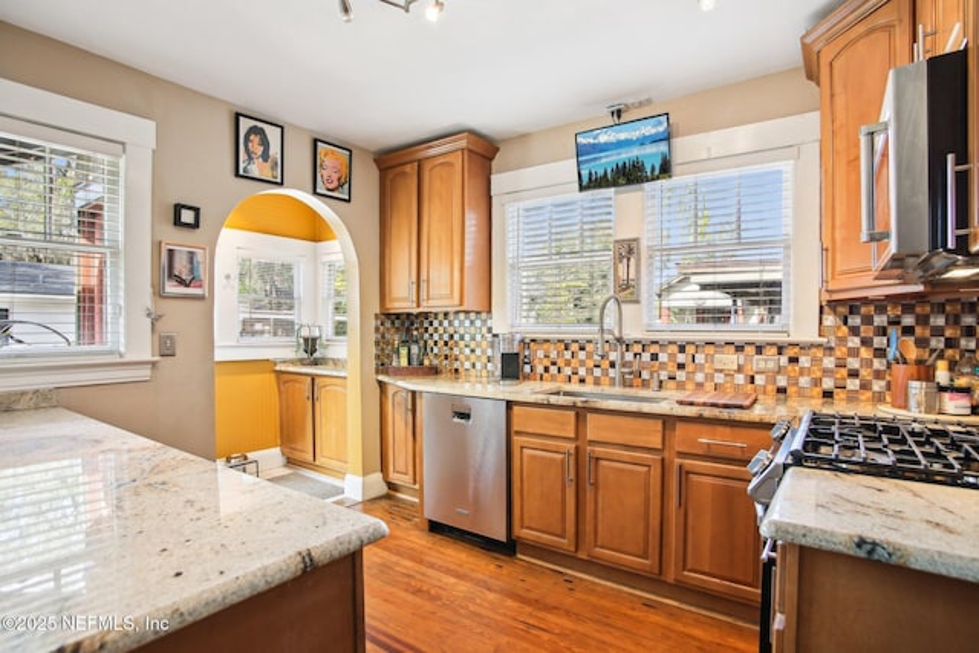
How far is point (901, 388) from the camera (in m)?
2.138
